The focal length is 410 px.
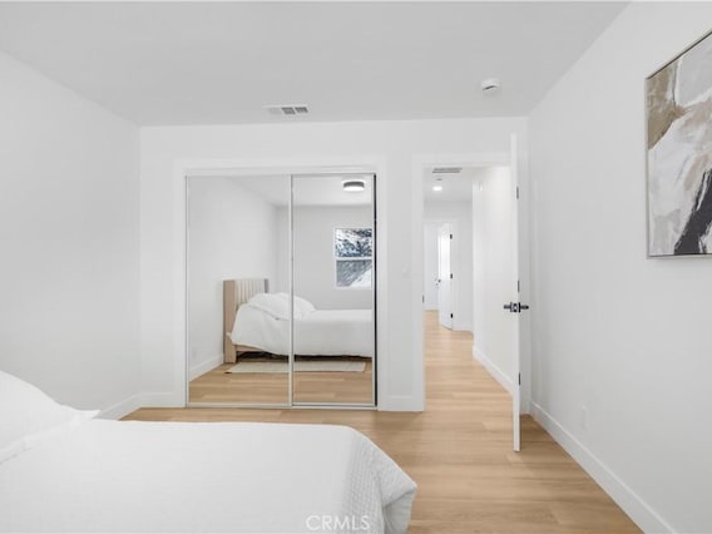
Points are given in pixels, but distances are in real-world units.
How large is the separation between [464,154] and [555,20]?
1.45 meters

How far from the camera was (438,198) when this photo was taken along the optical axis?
25.7 ft

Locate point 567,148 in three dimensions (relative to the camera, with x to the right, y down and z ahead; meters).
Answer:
(1.40, -0.78, 2.72)

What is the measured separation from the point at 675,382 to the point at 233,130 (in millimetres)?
3590

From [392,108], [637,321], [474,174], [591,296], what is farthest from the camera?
[474,174]

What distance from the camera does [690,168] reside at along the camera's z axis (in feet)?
5.13

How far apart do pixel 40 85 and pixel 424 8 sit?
2.47 m

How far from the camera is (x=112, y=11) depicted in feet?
6.78

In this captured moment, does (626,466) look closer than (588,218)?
Yes

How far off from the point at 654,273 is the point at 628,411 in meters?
0.73

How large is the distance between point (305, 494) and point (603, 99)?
2.43m

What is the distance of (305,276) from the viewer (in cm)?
375

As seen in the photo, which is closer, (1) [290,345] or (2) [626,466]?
(2) [626,466]

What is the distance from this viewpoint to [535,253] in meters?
3.35

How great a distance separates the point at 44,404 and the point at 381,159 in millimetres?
2913

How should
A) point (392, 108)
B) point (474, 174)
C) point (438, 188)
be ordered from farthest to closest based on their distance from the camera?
1. point (438, 188)
2. point (474, 174)
3. point (392, 108)

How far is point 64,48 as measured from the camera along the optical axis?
7.92 ft

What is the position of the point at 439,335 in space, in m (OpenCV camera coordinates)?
(1.53, 1.25, 7.55)

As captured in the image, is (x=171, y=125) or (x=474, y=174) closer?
(x=171, y=125)

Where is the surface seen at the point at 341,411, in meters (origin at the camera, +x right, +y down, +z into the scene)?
(-0.12, 1.26, 3.59)

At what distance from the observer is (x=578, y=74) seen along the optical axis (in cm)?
253

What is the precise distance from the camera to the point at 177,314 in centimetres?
375

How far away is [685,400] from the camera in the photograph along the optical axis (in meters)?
1.65
